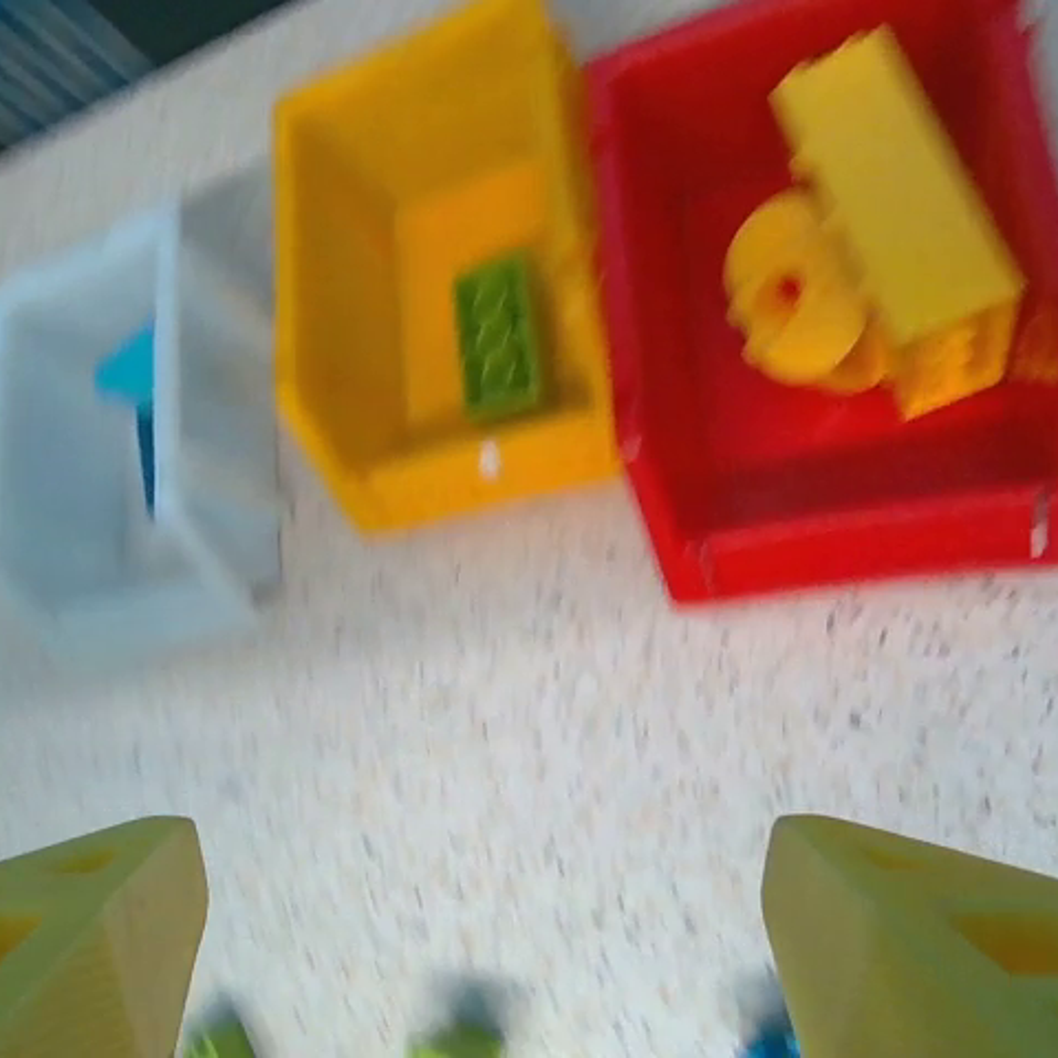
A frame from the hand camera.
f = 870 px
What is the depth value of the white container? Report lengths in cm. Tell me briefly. About 41.3 cm from the camera.
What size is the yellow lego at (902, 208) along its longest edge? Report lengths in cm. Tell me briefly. It's about 11.1 cm long.
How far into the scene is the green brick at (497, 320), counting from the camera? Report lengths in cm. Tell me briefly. It's 34.3 cm away.
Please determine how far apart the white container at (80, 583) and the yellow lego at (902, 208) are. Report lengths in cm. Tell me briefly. Just about 37.1 cm.
